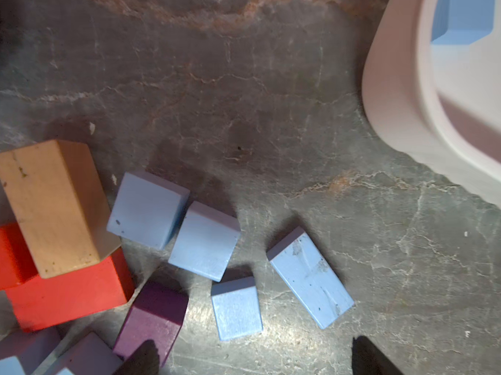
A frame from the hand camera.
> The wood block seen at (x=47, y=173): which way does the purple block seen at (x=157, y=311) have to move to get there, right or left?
Left
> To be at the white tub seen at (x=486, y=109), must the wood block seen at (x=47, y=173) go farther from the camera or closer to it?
Farther
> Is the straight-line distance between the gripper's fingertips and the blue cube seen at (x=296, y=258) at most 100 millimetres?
Yes
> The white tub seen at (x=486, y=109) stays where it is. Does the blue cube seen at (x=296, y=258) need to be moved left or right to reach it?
Right
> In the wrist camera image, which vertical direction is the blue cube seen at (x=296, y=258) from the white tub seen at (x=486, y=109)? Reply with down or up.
Down
